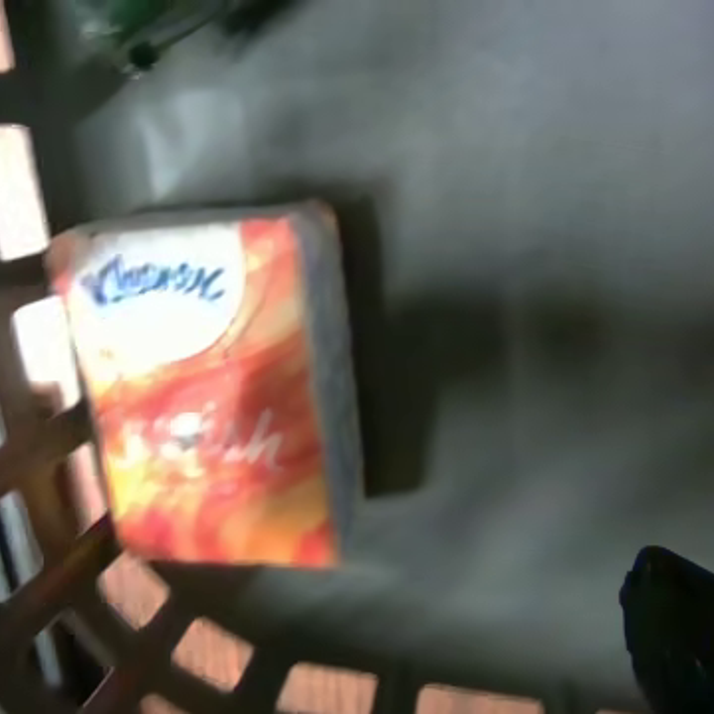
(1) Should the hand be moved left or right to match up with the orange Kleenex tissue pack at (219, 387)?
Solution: Left.
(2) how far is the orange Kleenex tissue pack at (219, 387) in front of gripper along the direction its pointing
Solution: 1.4 in.
